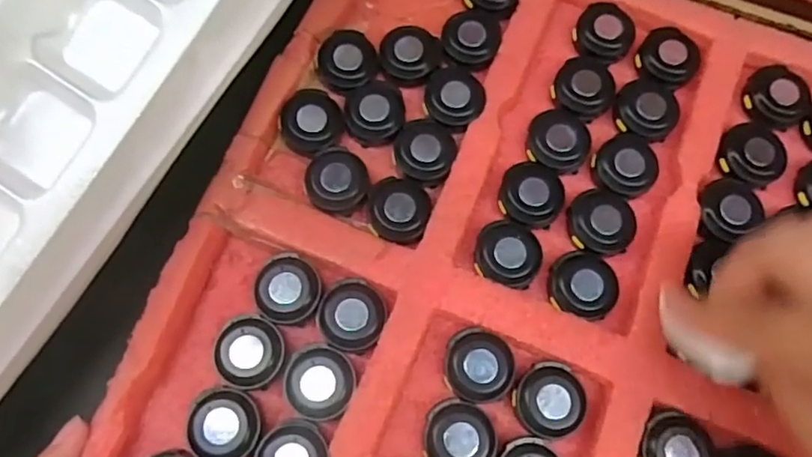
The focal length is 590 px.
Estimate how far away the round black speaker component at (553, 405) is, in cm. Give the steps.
Edges: (549, 365), (549, 438)
Real size ≈ 3.1 cm
Size in pixels = 438 - 365 = 73 px
Depth = focal length * real size / size in pixels = 590 * 3.1 / 73 = 25.1 cm
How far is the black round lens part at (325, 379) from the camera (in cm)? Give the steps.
Edges: (320, 345), (320, 421)
Real size ≈ 3.2 cm
Size in pixels = 421 - 345 = 76 px
Depth = focal length * real size / size in pixels = 590 * 3.2 / 76 = 24.8 cm
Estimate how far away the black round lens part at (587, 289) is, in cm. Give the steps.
Edges: (547, 286), (619, 286)
Real size ≈ 3.2 cm
Size in pixels = 619 - 547 = 72 px
Depth = focal length * real size / size in pixels = 590 * 3.2 / 72 = 26.2 cm
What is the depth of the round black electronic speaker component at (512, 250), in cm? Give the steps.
Edges: (473, 254), (542, 254)
Real size ≈ 3.1 cm
Size in pixels = 542 - 473 = 69 px
Depth = focal length * real size / size in pixels = 590 * 3.1 / 69 = 26.5 cm
